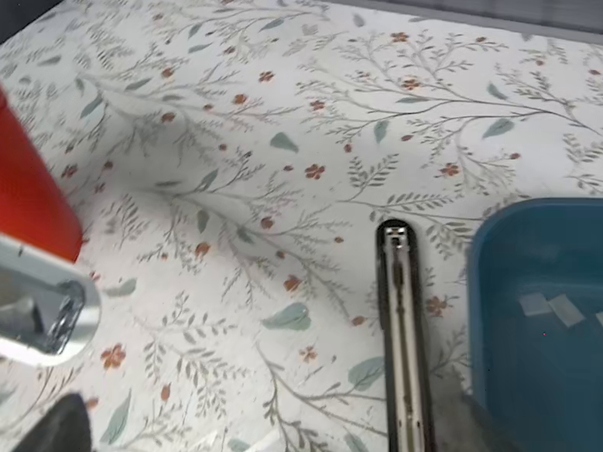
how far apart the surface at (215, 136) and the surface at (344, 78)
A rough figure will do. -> 139 mm
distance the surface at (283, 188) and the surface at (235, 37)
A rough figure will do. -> 237 mm
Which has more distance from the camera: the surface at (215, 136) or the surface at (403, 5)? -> the surface at (403, 5)
